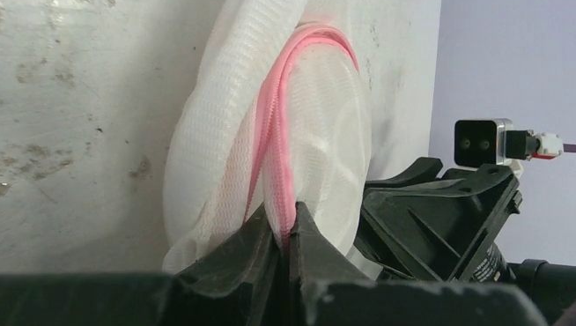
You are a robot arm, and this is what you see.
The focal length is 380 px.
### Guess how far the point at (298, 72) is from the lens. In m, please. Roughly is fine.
0.15

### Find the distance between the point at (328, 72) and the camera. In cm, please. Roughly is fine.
17

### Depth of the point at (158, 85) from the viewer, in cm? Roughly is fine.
12

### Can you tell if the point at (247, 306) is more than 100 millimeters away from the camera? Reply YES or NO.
NO

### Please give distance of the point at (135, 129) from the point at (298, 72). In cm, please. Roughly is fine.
7

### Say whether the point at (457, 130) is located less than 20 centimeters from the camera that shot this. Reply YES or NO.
NO

